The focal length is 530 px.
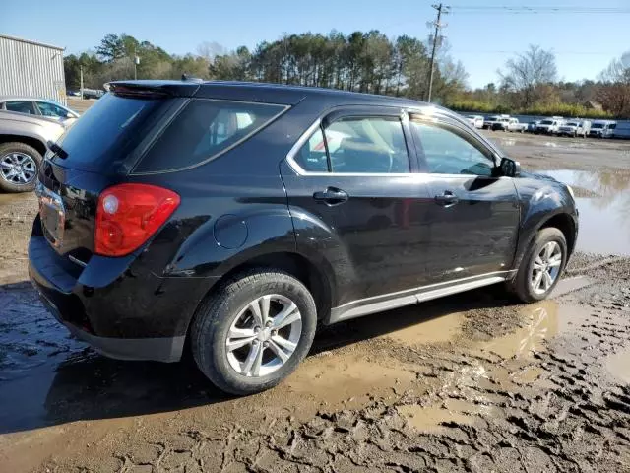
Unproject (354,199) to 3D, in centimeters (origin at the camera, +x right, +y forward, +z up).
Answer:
(25, 334, 23)

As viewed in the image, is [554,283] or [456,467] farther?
[554,283]

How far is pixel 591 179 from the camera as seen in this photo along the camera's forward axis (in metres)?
15.5

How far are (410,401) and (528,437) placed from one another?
2.22 ft

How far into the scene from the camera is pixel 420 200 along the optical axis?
3.69 meters

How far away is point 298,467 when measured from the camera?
258 cm

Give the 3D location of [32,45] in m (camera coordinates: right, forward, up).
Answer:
(-10.20, 19.02, 6.89)

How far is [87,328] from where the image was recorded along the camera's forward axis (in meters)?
2.74

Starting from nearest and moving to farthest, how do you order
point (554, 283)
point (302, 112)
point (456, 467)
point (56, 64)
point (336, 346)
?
point (456, 467), point (302, 112), point (336, 346), point (554, 283), point (56, 64)

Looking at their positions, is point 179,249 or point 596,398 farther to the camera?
point 596,398

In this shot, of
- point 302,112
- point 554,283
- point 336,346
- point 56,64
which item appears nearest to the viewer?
point 302,112

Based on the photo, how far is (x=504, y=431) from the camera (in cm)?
296

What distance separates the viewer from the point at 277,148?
10.2 feet

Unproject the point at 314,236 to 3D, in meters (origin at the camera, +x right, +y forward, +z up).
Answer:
(0.00, 3.14, 0.00)

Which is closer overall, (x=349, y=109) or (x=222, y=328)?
(x=222, y=328)

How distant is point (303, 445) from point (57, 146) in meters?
2.39

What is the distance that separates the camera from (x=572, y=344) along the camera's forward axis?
13.8 feet

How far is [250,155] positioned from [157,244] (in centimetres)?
75

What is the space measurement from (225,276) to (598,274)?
16.2 feet

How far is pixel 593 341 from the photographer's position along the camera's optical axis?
14.0 ft

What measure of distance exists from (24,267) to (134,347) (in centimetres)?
312

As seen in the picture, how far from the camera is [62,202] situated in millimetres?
2963

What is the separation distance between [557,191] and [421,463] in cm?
319
